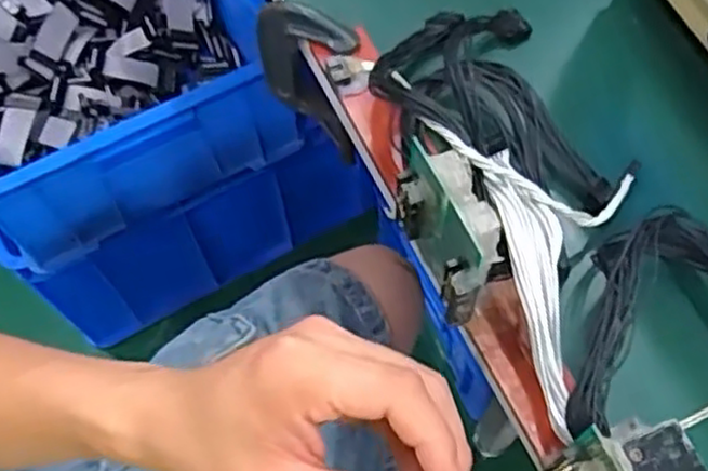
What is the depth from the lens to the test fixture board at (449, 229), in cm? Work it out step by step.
Edge pixels: (409, 138), (483, 288)
Actual size across the line of sight ≈ 7.4 cm
Apparent size = √((483 - 409)² + (288 - 138)²) = 167 px
Focal length ≈ 780 px
Depth = focal length × actual size / apparent size = 780 × 7.4 / 167 = 34.6 cm
